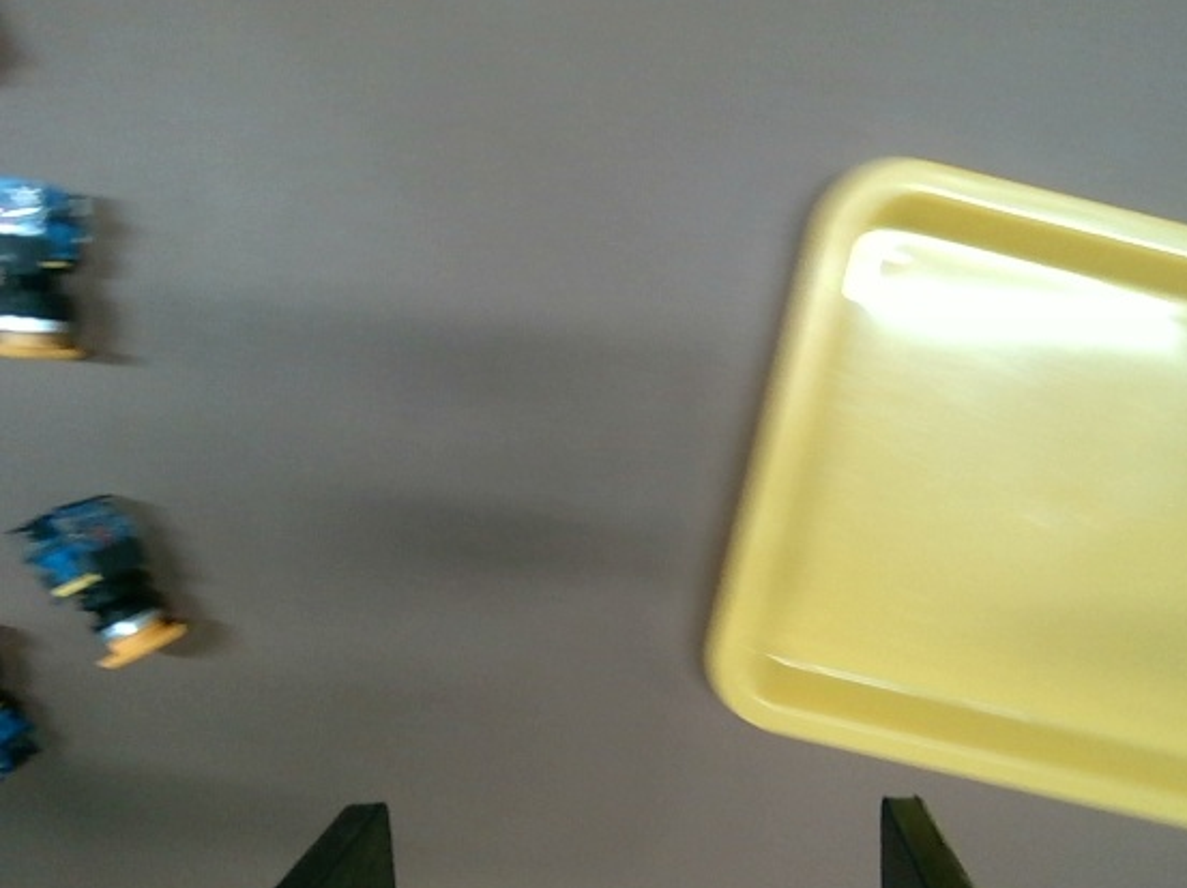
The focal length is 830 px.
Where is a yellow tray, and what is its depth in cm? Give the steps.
Location: (1052, 550)
Edge pixels: (1027, 787), (1158, 219)
Span in the image = √((1158 − 1027)² + (787 − 219)²) = 583 px
Actual span ≈ 26.4 cm
Depth = focal length × actual span / span in the image = 830 × 26.4 / 583 = 37.6 cm
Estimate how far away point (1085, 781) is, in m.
0.401
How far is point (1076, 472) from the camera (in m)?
0.392
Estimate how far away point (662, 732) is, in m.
0.431
